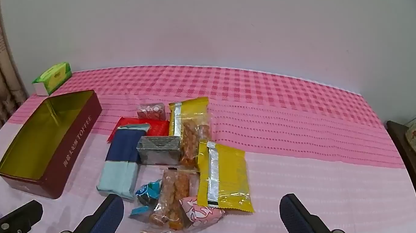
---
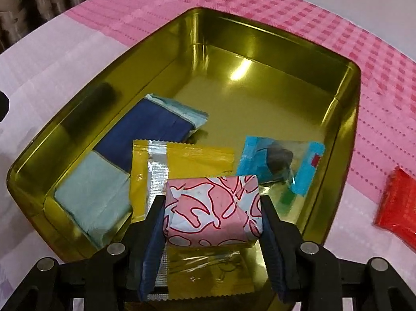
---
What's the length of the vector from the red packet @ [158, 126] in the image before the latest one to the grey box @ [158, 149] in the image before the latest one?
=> Around 2.9 inches.
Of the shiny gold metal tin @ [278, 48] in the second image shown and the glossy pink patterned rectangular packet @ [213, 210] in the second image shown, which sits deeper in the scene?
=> The shiny gold metal tin.
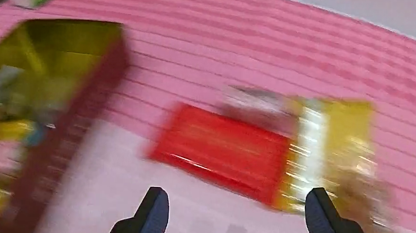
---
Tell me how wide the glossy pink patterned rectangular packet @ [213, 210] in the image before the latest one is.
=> Around 1.7 inches.
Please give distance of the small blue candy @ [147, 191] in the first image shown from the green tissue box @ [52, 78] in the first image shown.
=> Around 21.7 inches.
